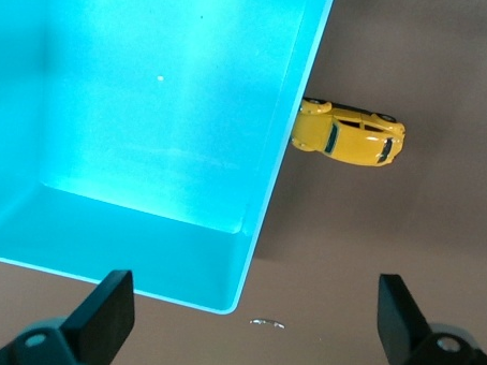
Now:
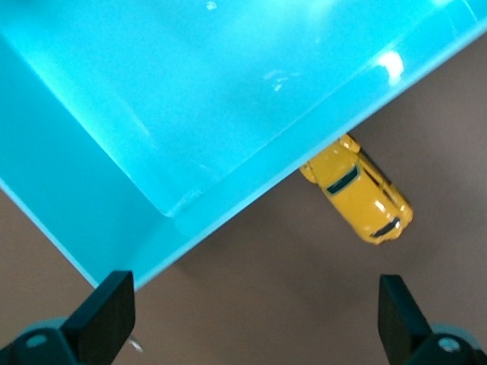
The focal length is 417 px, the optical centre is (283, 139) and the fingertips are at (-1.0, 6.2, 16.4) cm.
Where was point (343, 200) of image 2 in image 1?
[340, 152]
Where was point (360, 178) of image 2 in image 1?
[342, 130]
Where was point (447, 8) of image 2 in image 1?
out of view
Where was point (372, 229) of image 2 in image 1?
[378, 154]
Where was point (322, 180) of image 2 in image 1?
[317, 147]
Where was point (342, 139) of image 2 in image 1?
[311, 109]
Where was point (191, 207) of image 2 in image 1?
[246, 217]
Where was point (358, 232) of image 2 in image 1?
[369, 164]
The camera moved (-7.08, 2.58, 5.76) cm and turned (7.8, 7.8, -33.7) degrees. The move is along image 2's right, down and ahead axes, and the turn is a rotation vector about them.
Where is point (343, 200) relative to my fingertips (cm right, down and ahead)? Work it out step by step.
Match in image 1: (340, 152)
Lens distortion: small
Without the rotation = (340, 152) rotated by (-7.8, -7.8, 33.7) degrees = (253, 220)
Shift in x = 253 - 343 = -90 px
Pixels from centre = 253 - 283 = -30 px
Depth = (focal length × move right - pixels from centre × move ahead) / shift = (417 × (-7.08) - (-30) × 5.76) / (-90) = (-2952.36 - (-172.8)) / (-90) = -2779.56 / (-90) = 30.9 cm
Right of the camera = (x - centre x) × depth / focal length = (343 - 283) × 30.9 / 417 = 4.4 cm
Down from the camera = (y - centre y) × depth / focal length = (200 - 139) × 30.9 / 417 = 4.5 cm
Offset = (right, down, depth) - fingertips = (4.4, 4.5, 30.9) - (-1.0, 6.2, 16.4) = (5.4, -1.7, 14.5) cm
Between the fingers? no
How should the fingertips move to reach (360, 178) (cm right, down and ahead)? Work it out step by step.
Match in image 1: (342, 130)
Lens distortion: small
Without the rotation = (342, 130) rotated by (-7.8, -7.8, 33.7) degrees = (267, 202)
Shift in x = 267 - 360 = -93 px
Pixels from centre = 267 - 283 = -16 px
Depth = (focal length × move right - pixels from centre × move ahead) / shift = (417 × (-7.08) - (-16) × 5.76) / (-93) = (-2952.36 - (-92.16)) / (-93) = -2860.2 / (-93) = 30.8 cm
Right of the camera = (x - centre x) × depth / focal length = (360 - 283) × 30.8 / 417 = 5.7 cm
Down from the camera = (y - centre y) × depth / focal length = (178 - 139) × 30.8 / 417 = 2.9 cm
Offset = (right, down, depth) - fingertips = (5.7, 2.9, 30.8) - (-1.0, 6.2, 16.4) = (6.7, -3.3, 14.4) cm
Between the fingers? no
